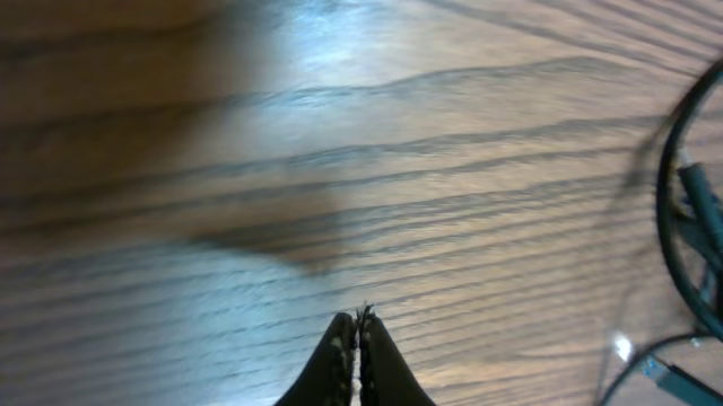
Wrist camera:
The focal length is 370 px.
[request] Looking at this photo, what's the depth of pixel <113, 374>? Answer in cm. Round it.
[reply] roughly 10cm
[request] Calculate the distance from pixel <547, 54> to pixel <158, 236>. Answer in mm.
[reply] roughly 113mm
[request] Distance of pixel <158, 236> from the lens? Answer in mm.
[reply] roughly 87mm
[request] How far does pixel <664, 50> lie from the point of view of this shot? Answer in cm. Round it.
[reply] roughly 12cm
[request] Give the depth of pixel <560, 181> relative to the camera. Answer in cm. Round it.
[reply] roughly 13cm
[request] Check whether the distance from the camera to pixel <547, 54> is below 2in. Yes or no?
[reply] no
